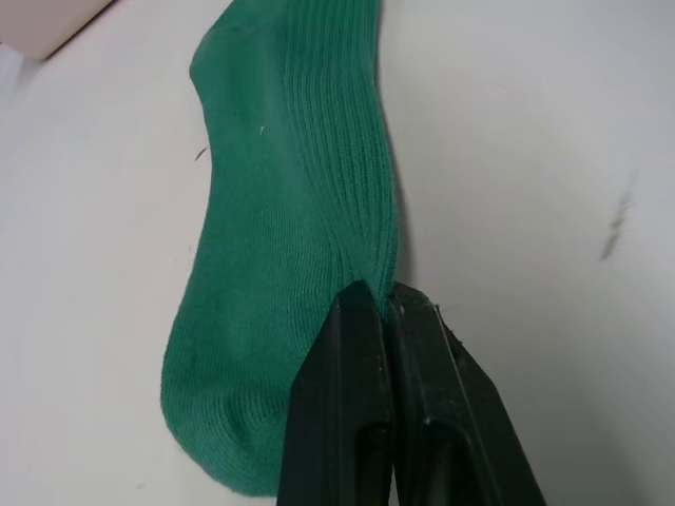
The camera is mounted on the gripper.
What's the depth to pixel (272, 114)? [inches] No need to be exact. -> Approx. 5 inches.
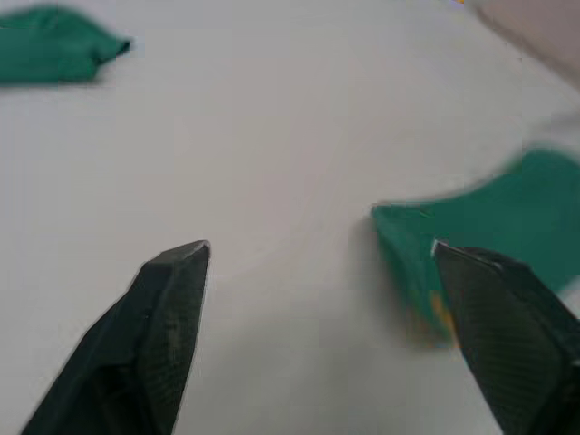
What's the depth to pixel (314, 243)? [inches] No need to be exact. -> Approx. 7 inches.
